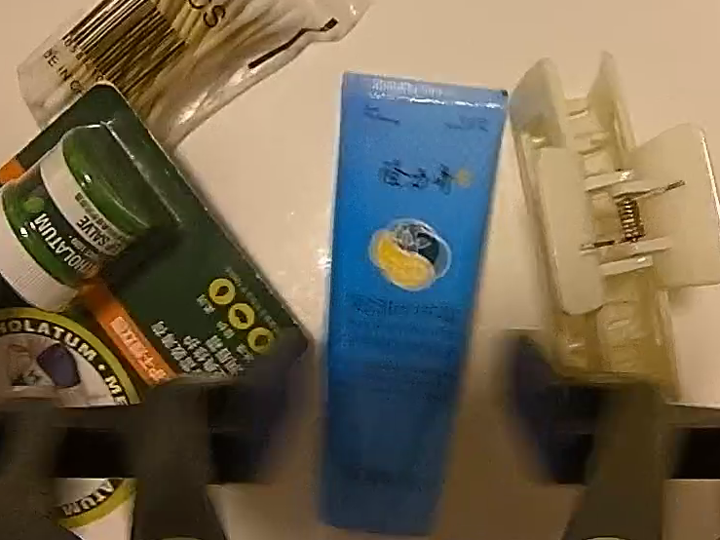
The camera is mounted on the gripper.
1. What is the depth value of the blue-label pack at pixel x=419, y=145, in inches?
8 in
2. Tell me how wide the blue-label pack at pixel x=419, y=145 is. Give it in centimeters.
4 cm
